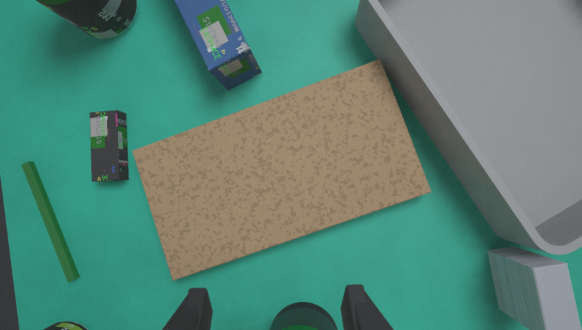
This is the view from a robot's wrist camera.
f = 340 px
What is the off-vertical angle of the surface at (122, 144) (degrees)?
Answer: 0 deg
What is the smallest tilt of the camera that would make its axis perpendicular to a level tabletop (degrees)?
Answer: 6 deg
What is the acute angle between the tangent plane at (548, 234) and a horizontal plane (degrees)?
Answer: 90 deg
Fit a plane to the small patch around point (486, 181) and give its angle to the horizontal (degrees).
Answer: 90 deg
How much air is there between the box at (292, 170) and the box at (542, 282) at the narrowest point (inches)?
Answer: 3 inches
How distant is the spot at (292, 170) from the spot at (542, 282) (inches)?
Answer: 8 inches
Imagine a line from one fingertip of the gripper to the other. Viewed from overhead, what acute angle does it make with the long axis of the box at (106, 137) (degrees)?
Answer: 87 deg
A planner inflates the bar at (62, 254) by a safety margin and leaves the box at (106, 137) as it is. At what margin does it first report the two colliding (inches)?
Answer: 2 inches
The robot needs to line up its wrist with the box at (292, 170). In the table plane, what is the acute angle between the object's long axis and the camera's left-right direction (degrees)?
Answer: 19 deg
